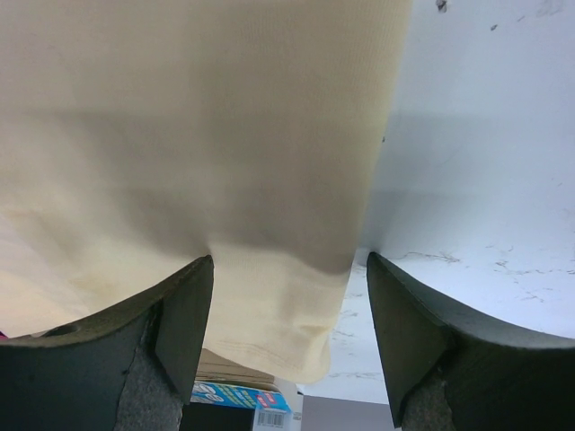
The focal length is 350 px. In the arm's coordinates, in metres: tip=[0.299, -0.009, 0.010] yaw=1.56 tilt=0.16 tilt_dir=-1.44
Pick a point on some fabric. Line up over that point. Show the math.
Fabric: pixel (176, 130)
Going straight down, the gripper lands at: (288, 261)
Offset right in the picture ≈ -0.033 m
Offset up in the picture ≈ 0.065 m
Picture right, in the arm's axes = (cos(yaw), sin(yaw)) = (cos(1.56), sin(1.56)) = (0.011, 1.000)
Picture up, in the arm's axes = (-sin(yaw), cos(yaw)) = (-1.000, 0.011)
Move = offset right × picture right + offset up × picture up = -0.033 × (0.011, 1.000) + 0.065 × (-1.000, 0.011) = (-0.065, -0.032) m
New position = tip + move = (0.299, -0.009) + (-0.065, -0.032) = (0.234, -0.041) m
Distance to move = √((-0.065)² + (-0.032)²) = 0.072 m
Lined up already (within 0.02 m)? 0.072 ≥ 0.02, so no
